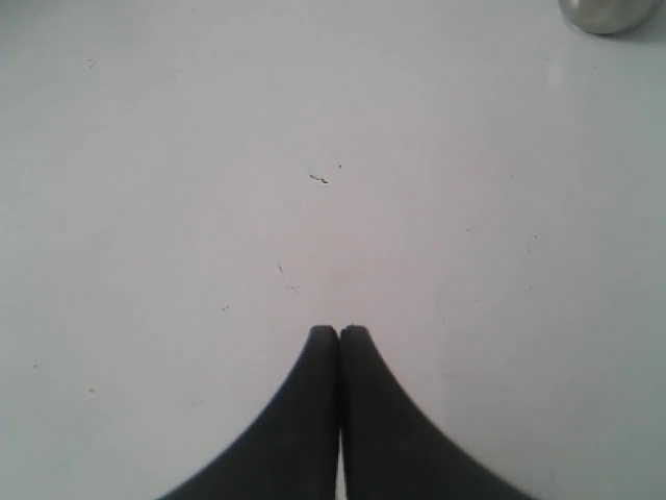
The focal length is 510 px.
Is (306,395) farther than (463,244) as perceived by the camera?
No

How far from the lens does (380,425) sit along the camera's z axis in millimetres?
76

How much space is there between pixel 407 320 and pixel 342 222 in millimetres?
72

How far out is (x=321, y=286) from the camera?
0.864ft

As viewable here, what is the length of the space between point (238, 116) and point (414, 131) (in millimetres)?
127

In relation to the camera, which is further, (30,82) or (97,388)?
(30,82)

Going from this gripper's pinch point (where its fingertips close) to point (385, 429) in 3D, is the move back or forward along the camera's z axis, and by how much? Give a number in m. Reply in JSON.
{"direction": "back", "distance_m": 0.044}

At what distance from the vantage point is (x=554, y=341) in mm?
230

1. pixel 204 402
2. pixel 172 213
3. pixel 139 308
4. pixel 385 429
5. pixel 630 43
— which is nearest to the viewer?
pixel 385 429

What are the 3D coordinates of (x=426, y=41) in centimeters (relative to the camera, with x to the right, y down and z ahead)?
(7.4, -14.5, 40.3)

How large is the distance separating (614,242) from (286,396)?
0.762 ft

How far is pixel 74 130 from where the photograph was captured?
0.381 meters

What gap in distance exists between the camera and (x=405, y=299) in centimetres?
25.2

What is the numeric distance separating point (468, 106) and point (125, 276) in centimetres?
24.0

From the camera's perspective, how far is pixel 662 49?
363mm

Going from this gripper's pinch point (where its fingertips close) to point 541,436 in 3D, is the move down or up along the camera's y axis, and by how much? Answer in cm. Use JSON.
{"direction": "down", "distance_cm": 5.1}

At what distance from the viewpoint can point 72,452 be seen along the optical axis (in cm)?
22.5

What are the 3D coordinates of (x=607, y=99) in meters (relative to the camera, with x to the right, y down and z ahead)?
(0.178, -0.082, 0.334)

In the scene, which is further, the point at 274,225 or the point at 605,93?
the point at 605,93

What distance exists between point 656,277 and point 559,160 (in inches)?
3.45

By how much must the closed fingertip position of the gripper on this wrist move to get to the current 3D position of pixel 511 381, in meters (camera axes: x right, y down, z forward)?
(0.075, 0.034, 0.100)

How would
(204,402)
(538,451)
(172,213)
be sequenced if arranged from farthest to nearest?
(172,213) → (204,402) → (538,451)

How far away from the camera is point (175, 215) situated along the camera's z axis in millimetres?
310

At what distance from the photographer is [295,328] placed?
249mm

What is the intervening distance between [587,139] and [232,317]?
0.764 ft

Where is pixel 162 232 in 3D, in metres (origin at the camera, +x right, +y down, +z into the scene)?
(-0.099, 0.003, 0.303)

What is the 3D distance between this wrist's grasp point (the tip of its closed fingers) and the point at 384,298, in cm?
13.7
